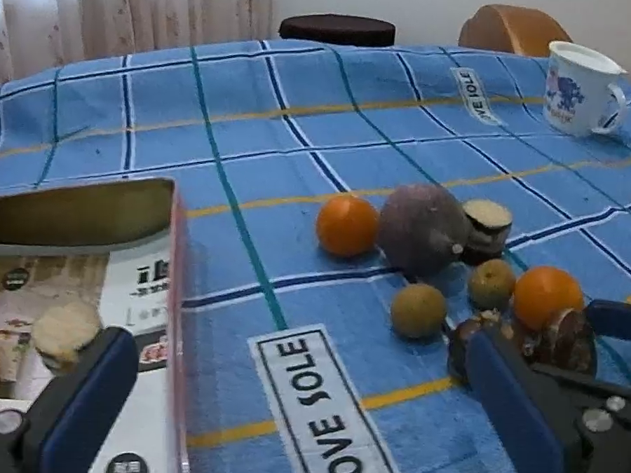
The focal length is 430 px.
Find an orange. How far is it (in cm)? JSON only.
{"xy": [349, 218], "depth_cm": 23.4}
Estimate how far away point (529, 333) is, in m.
0.185
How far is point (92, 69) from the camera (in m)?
0.406
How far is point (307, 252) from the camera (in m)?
0.247
